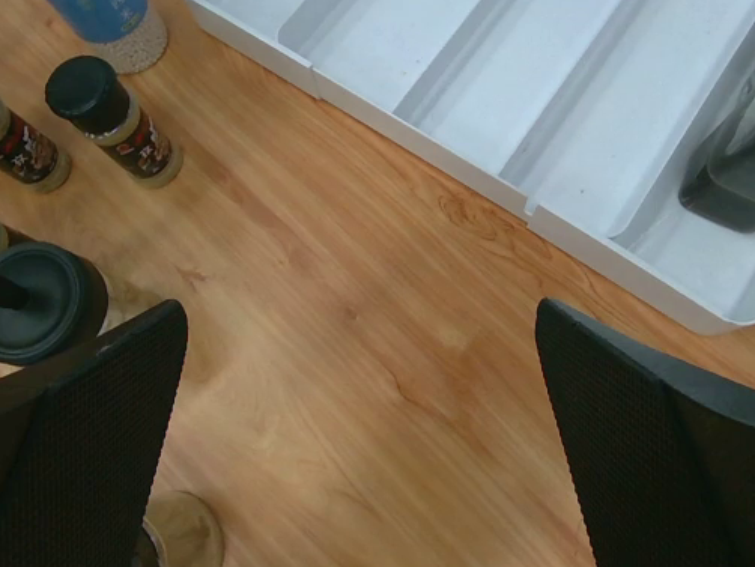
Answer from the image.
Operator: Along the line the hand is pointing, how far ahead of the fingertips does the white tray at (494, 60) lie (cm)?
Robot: 28.8
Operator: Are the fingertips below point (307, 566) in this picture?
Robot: no
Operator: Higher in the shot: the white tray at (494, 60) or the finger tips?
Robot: the white tray at (494, 60)
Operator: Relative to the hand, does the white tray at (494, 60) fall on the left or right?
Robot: right
